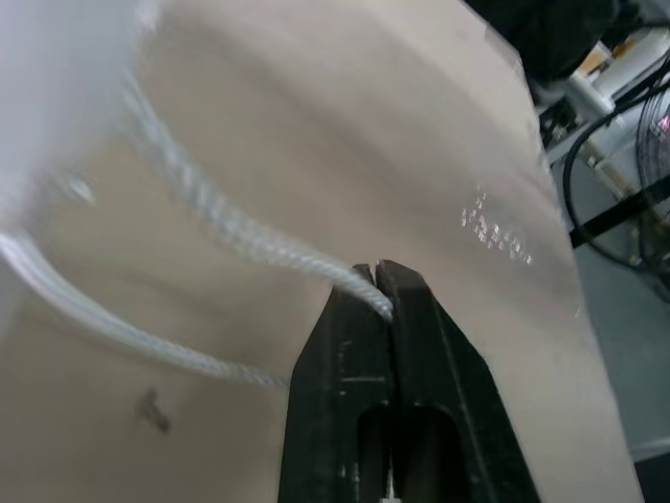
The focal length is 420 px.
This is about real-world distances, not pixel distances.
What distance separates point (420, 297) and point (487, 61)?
15.56 inches

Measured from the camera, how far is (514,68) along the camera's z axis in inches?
17.48

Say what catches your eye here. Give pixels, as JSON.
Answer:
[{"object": "white cord", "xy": [242, 236]}]

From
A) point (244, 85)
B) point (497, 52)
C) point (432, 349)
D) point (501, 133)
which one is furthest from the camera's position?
point (497, 52)

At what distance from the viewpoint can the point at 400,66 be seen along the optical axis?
257 millimetres

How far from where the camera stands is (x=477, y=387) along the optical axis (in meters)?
0.06

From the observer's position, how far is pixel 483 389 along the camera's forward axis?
62mm

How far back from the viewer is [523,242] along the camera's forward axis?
8.92 inches

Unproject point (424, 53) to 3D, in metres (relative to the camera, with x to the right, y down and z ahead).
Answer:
(0.065, -0.144, 0.297)

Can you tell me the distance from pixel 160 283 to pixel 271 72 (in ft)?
0.38

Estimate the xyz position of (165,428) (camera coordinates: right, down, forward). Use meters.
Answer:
(-0.032, 0.034, 0.078)

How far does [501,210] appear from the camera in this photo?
23.1 cm

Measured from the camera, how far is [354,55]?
225 mm

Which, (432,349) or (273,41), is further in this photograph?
(273,41)

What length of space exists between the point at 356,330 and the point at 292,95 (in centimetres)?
12.8

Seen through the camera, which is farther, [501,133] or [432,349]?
[501,133]

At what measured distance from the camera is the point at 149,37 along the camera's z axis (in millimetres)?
135

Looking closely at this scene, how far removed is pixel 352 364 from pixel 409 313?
0.01 meters
